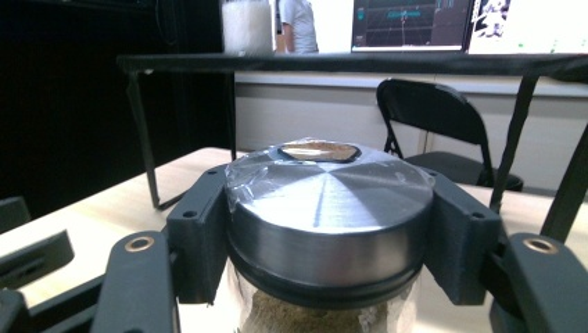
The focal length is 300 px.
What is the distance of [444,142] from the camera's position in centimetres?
148.7

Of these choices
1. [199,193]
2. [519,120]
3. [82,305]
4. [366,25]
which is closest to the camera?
[82,305]

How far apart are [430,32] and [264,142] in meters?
1.134

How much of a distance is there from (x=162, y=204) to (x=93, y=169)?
3.538 ft

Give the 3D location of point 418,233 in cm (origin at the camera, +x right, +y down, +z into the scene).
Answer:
(3.2, 1.7, 7.6)

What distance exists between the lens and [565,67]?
200 millimetres

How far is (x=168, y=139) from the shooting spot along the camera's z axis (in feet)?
5.471

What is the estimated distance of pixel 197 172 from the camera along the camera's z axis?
0.636 meters

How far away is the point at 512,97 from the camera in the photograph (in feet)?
4.263

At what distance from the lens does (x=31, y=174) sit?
1117mm

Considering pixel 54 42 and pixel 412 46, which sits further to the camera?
pixel 412 46

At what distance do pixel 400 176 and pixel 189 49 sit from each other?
167.2 centimetres

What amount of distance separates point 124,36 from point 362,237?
164.2 centimetres

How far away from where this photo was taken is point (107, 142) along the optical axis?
4.536 feet

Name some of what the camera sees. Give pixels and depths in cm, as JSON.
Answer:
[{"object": "lid", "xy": [326, 208], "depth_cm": 7.4}]

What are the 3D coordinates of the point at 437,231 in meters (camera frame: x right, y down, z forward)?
(0.040, 0.018, 0.084)

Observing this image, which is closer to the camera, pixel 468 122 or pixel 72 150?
pixel 468 122

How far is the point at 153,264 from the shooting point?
0.061m
